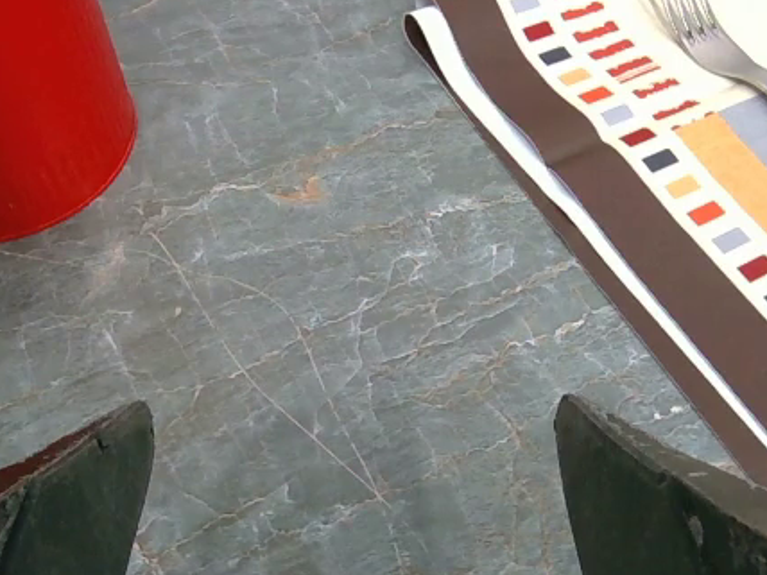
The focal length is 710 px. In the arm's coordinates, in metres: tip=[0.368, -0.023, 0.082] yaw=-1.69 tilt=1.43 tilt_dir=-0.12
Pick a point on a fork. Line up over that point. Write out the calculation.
Fork: pixel (681, 4)
Going straight down, the gripper lands at: (356, 517)
Gap right in the picture ≈ 0.151 m
Gap up in the picture ≈ 0.235 m
Picture right, in the arm's axes = (cos(yaw), sin(yaw)) = (cos(-1.69), sin(-1.69)) = (-0.119, -0.993)
Picture up, in the arm's axes = (-sin(yaw), cos(yaw)) = (0.993, -0.119)
Move = gap right × picture right + gap up × picture up = 0.151 × (-0.119, -0.993) + 0.235 × (0.993, -0.119) = (0.215, -0.178) m
New position = tip + move = (0.368, -0.023) + (0.215, -0.178) = (0.583, -0.201) m
Length of the move = √(0.215² + (-0.178)²) = 0.279 m
Lined up already (within 0.02 m)? 0.279 ≥ 0.02, so no
